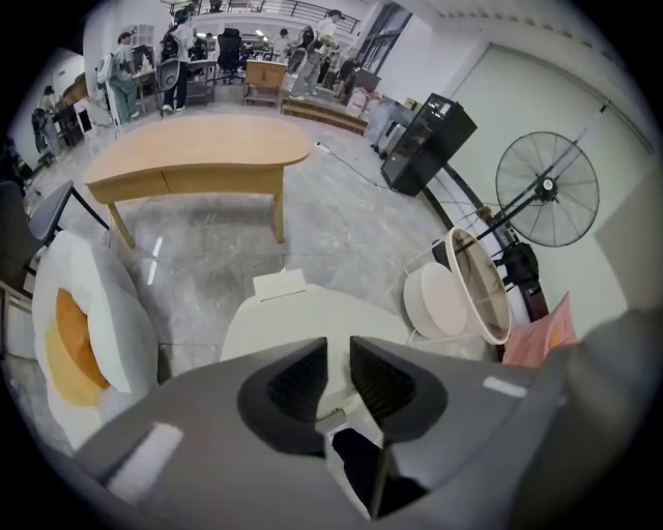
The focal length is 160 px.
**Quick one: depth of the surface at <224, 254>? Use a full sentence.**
Along the camera's viewing axis, the surface at <224, 254> is 663 mm out.

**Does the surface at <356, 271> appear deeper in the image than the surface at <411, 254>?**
no

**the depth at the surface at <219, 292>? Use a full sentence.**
The distance from the camera to the surface at <219, 292> is 583 mm.

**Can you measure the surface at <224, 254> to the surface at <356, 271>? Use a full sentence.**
A straight line from the surface at <224, 254> to the surface at <356, 271> would be 709 mm long.

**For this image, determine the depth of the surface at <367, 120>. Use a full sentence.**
The distance between the camera and the surface at <367, 120> comes out to 2178 mm.

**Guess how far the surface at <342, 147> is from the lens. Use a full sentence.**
The image puts the surface at <342, 147> at a depth of 1686 mm.

